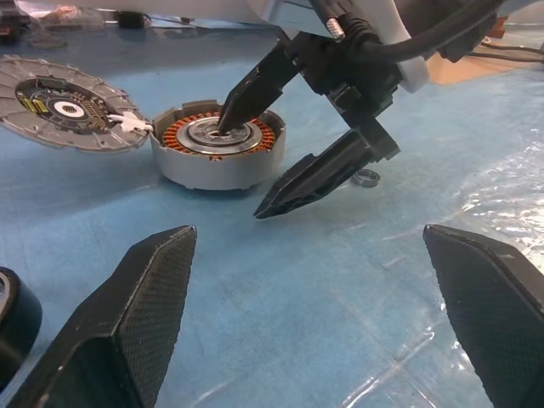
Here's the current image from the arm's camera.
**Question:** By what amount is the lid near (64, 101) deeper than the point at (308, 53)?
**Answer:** 3.0 centimetres

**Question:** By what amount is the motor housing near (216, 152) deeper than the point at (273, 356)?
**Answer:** 6.9 centimetres

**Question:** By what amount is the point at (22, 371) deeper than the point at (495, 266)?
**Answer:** 5.8 centimetres

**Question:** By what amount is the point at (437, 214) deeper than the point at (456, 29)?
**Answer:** 13.4 centimetres

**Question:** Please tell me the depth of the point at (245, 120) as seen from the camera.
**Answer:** 22.5 centimetres

